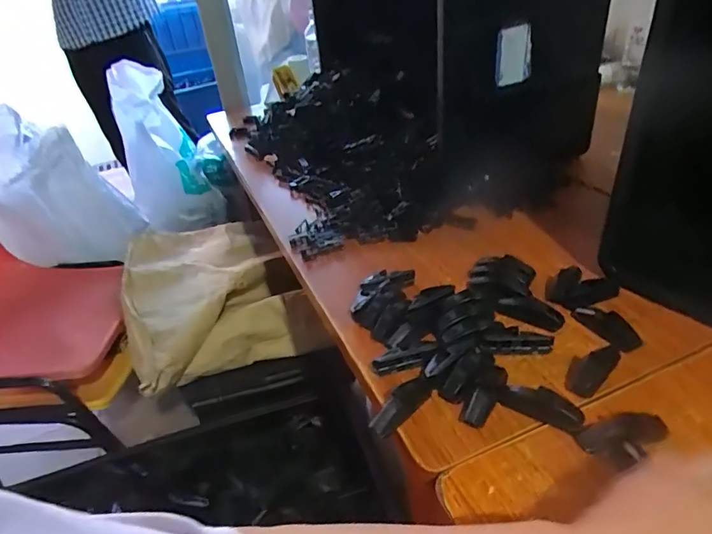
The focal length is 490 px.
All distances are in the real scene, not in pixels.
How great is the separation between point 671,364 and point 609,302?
10.2cm

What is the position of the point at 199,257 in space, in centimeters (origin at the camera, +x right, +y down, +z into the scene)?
(-34.9, -2.1, 109.0)

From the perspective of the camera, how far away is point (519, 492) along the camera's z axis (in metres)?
0.388

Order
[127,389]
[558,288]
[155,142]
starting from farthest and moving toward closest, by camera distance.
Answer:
[155,142]
[127,389]
[558,288]

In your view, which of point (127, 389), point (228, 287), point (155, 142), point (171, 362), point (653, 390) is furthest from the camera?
point (155, 142)

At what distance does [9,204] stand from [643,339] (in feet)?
3.646

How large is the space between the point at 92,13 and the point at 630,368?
151.2 centimetres

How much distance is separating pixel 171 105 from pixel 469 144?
1.107 metres

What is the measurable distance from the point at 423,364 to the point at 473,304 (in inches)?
3.94

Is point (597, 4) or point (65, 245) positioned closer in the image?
point (597, 4)

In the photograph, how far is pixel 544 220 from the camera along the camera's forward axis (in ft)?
2.471

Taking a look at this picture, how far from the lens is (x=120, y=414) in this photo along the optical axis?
3.957 feet

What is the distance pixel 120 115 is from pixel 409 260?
3.256ft

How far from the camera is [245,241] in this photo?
114.0cm

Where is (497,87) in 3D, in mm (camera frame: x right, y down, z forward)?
(225, -285, 775)

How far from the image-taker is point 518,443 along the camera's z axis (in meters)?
0.423

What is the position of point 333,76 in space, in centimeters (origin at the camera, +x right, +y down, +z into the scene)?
(-5.0, -41.9, 107.5)

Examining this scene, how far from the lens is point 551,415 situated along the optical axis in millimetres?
432

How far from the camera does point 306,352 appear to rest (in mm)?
961

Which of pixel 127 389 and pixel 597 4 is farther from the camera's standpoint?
pixel 127 389

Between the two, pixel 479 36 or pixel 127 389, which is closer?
pixel 479 36

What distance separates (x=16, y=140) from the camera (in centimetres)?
108.6

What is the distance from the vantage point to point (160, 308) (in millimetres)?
956
